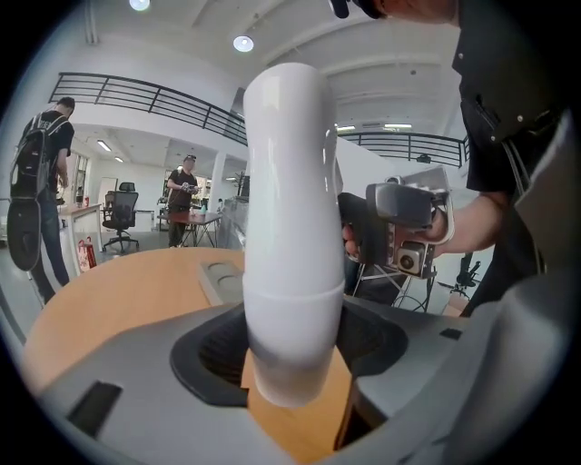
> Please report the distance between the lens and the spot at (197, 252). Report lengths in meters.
0.879 m
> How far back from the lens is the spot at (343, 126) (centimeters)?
753.1 cm
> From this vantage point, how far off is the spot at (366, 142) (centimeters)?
461.9 cm
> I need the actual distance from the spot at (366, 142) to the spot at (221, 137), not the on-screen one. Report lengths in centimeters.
587.6 cm
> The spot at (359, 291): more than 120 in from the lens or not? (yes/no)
no
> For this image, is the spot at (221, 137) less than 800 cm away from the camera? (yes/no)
yes
